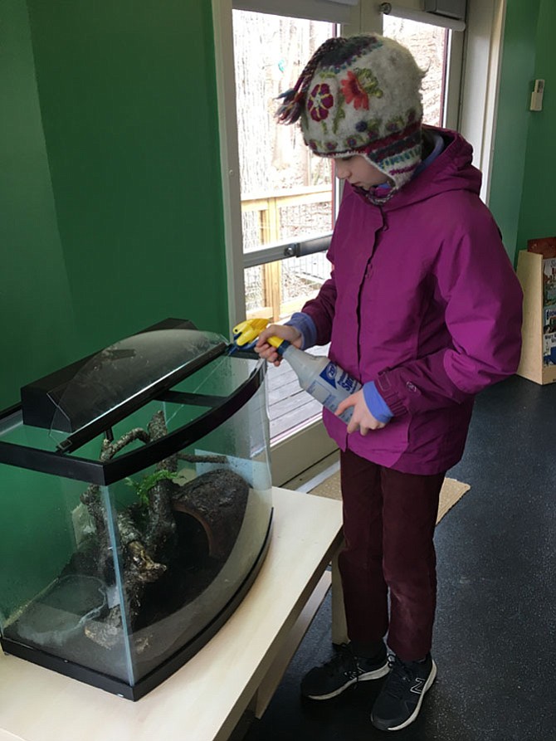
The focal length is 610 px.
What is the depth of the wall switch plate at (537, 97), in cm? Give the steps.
Opposite edges: (539, 79), (535, 112)
Real size ~ 17.5 cm
Size in the image = sqrt((539 - 535)**2 + (112 - 79)**2) = 33 px
Distance = focal length * real size / size in the image = 610 * 17.5 / 33 = 323.5 cm
